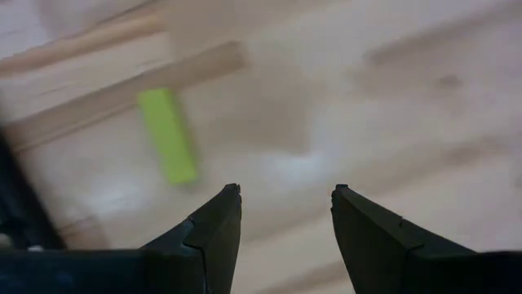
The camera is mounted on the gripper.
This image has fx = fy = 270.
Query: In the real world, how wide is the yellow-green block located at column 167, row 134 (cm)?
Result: roughly 3.0 centimeters
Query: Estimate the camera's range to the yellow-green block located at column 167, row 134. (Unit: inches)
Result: roughly 8.4 inches
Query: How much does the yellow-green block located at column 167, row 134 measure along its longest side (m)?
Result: roughly 0.082 meters
